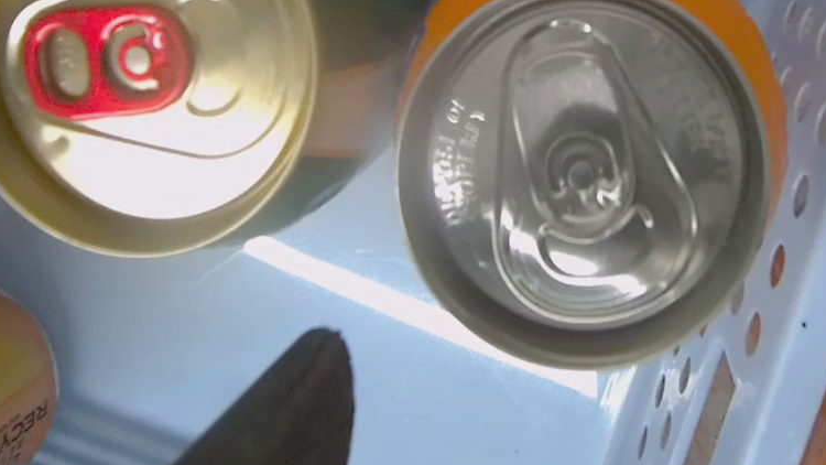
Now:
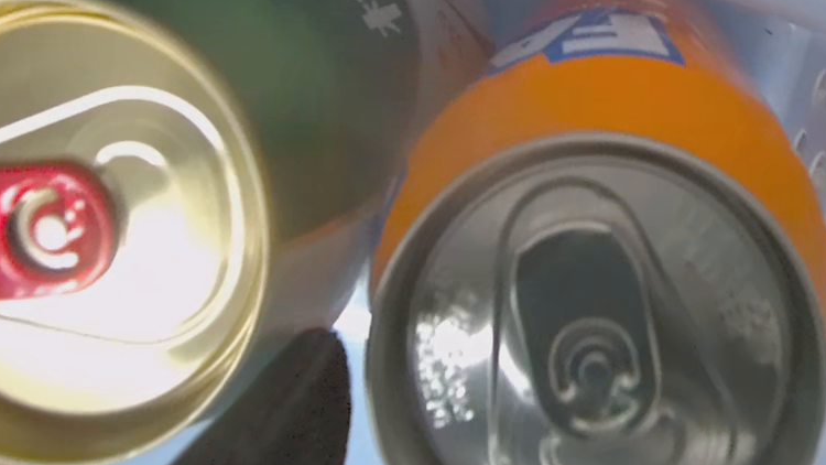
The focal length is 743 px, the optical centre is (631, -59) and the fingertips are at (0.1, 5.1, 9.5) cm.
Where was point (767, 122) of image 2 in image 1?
out of view
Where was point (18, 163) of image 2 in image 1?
[112, 4]
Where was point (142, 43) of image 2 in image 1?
out of view
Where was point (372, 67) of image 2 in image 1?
out of view
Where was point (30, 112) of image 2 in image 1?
out of view
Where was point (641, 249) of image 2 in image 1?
[620, 77]
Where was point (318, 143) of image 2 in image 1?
[355, 4]
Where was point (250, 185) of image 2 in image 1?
[302, 24]
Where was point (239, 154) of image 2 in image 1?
out of view
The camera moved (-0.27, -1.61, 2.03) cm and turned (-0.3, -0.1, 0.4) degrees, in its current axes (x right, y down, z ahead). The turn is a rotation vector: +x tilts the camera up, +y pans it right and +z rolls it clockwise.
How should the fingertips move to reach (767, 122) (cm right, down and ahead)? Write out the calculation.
In image 1: out of view, so can't triangulate
Depth ≈ 10.1 cm
Right of the camera ≈ 1.8 cm
Down from the camera ≈ 2.3 cm
From the fingertips = (right, down, depth) - fingertips = (1.8, 2.3, 10.1) - (0.1, 5.1, 9.5) = (1.7, -2.8, 0.6) cm
Would the fingertips close on that exact spot? no
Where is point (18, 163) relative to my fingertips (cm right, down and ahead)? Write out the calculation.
In image 1: (112, 4)
Lens distortion: small
Without the rotation = (112, 4) rotated by (0.3, 0.1, -0.4) degrees = (115, 4)
Parallax in y = 4 - 163 = -159 px
Pixels from centre = 4 - (-59) = 63 px
Depth = (focal length * move down - pixels from centre * move ahead) / parallax = (743 * (-1.61) - 63 * 2.03) / (-159) = (-1196.23 - 127.89) / (-159) = -1324.12 / (-159) = 8.3 cm
Right of the camera ≈ -6.9 cm
Down from the camera ≈ 2.3 cm
From the fingertips = (right, down, depth) - fingertips = (-6.9, 2.3, 8.3) - (0.1, 5.1, 9.5) = (-7.0, -2.8, -1.2) cm
Would the fingertips close on that exact spot? no
